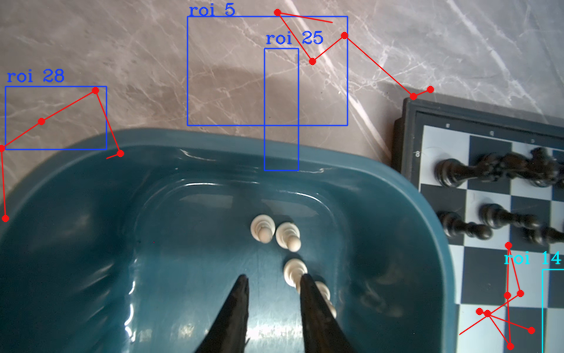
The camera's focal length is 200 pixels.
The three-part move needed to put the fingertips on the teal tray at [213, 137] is 0.8 inches to the left, 2.6 inches up and 0.2 inches forward.
